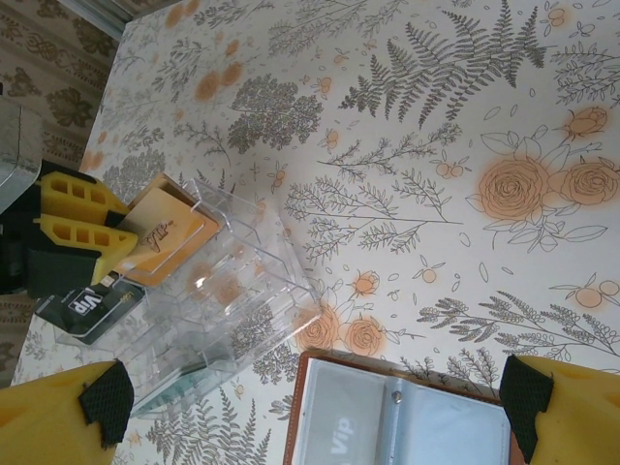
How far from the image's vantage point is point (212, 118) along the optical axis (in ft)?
1.433

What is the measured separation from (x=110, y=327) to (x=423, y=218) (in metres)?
0.277

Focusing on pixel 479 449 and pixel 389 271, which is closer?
pixel 479 449

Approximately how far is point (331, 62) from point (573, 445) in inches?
13.78

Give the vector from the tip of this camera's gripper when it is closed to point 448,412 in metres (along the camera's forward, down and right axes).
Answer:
(0.131, 0.072, 0.080)

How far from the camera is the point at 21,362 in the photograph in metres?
0.554

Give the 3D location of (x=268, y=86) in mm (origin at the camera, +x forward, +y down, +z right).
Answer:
(397, -153, -46)

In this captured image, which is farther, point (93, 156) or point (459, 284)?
point (93, 156)

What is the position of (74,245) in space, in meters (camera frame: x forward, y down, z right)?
(0.220, 0.008, -0.140)

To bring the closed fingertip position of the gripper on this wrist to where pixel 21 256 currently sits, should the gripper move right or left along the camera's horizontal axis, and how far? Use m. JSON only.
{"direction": "left", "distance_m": 0.163}

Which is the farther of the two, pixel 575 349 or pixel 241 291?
pixel 241 291

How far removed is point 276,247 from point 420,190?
0.135 meters

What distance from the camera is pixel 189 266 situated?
39.7 centimetres

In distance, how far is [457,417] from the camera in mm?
221

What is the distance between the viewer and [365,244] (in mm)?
292

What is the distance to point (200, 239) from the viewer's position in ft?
0.915

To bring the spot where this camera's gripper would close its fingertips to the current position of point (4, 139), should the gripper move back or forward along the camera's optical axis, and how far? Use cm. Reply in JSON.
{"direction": "forward", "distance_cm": 6.7}

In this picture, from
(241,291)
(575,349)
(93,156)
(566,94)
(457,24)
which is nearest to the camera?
(575,349)

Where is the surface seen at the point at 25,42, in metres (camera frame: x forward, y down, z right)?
(0.585, -0.297, -0.449)

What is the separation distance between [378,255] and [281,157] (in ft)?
0.467

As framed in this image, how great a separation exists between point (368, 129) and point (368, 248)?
4.00 inches

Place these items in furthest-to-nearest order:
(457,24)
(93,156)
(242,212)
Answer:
(93,156), (242,212), (457,24)

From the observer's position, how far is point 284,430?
291mm

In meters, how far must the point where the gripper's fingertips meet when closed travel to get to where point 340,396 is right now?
0.186

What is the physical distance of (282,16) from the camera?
41.2 centimetres

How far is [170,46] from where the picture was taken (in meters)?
0.534

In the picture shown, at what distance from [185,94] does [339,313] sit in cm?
35.7
